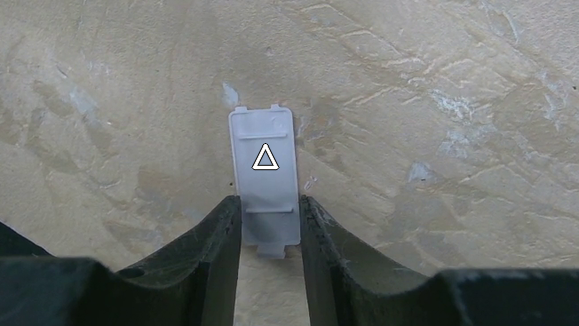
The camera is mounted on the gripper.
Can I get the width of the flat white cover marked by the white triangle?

0.9 inches

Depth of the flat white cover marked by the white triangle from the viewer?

5.8 inches

